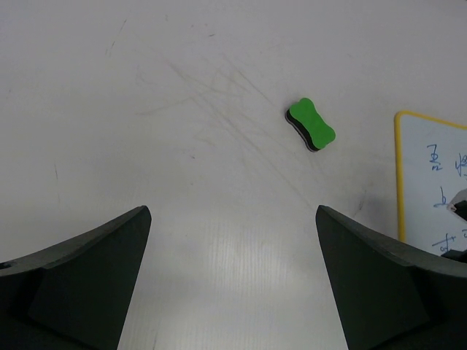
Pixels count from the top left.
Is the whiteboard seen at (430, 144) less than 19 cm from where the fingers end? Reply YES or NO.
NO
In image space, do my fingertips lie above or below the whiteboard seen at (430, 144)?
Below
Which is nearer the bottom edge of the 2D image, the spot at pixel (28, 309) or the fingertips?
The spot at pixel (28, 309)
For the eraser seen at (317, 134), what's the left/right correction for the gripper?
Right by 11.2 cm
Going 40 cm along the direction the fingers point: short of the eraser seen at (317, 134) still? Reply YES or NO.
NO
